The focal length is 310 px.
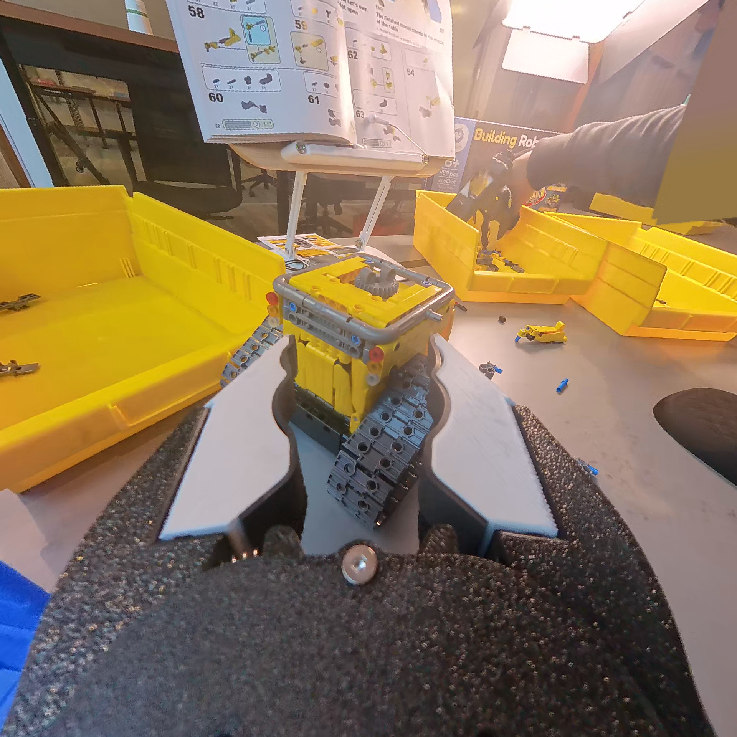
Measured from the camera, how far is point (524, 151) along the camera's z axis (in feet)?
2.059

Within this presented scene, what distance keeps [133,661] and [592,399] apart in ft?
1.260

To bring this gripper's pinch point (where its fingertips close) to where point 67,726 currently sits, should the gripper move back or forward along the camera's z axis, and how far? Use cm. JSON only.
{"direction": "back", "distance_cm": 11.5}

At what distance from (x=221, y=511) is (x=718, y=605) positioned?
28.5 cm

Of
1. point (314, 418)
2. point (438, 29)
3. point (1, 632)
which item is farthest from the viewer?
point (438, 29)

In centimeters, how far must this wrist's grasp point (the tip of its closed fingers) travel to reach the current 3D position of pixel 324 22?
38.5

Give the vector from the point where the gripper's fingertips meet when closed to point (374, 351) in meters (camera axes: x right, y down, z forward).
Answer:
(0.003, 0.005, 0.006)

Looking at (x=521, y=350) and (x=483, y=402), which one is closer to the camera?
(x=483, y=402)

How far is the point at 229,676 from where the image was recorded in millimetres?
41

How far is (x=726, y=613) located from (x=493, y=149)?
28.83 inches

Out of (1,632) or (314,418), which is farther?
(314,418)

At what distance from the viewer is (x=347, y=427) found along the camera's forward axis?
20.4cm

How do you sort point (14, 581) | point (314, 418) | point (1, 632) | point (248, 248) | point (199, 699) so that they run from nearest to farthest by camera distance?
point (199, 699), point (14, 581), point (1, 632), point (314, 418), point (248, 248)

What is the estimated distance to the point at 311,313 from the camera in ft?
0.589

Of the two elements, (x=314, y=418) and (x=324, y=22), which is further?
(x=324, y=22)

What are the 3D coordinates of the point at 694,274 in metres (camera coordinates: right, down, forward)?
(0.542, -0.156, 0.515)

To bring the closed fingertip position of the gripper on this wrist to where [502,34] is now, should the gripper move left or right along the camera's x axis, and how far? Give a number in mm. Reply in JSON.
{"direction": "right", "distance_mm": 255}

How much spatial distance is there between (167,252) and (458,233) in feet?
1.241

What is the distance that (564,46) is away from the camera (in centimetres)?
60.3

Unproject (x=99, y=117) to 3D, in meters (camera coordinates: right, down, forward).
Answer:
(-2.782, -2.592, 3.195)

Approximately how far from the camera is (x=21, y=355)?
266mm

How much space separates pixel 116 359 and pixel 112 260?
0.603ft

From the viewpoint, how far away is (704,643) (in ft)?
0.543

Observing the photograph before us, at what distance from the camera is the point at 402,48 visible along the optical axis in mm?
403

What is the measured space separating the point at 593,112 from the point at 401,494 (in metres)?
0.855

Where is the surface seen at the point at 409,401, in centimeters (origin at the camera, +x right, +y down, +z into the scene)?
(2.5, 2.0, 18.8)

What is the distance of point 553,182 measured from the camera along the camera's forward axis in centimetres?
47.2
